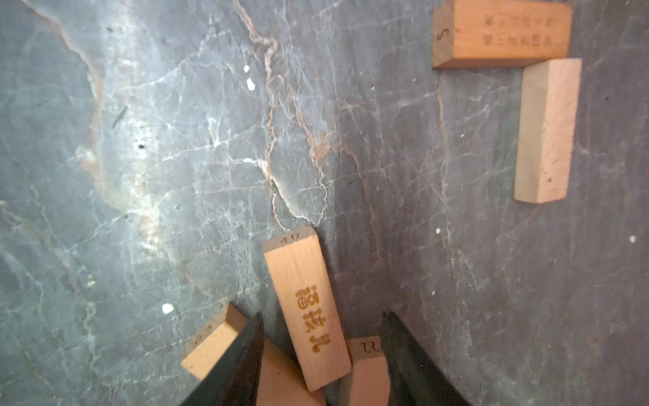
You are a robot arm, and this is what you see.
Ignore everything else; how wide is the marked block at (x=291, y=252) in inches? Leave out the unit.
1.0

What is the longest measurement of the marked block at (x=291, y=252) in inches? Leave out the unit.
2.9

